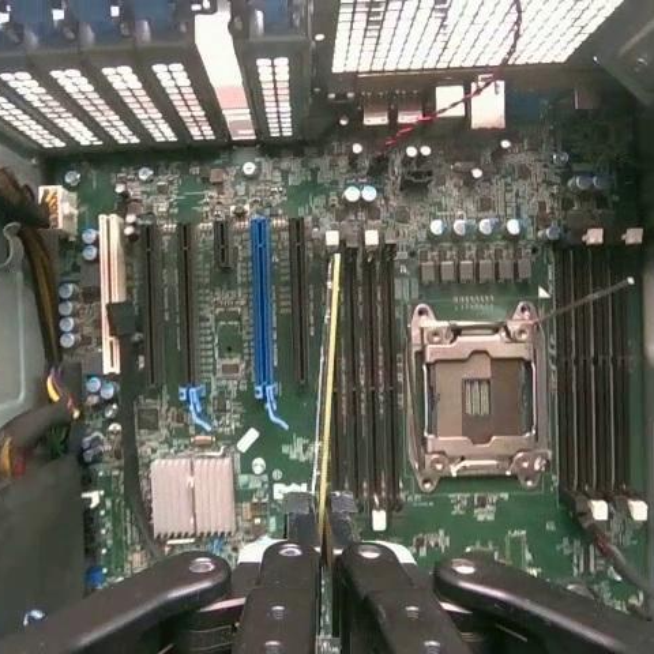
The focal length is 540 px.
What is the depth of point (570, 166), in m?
0.293
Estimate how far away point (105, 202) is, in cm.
30.2
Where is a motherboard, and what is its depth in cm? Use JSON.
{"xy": [485, 412], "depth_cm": 29.3}
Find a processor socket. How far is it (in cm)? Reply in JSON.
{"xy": [480, 375], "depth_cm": 29.2}
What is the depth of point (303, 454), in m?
0.300
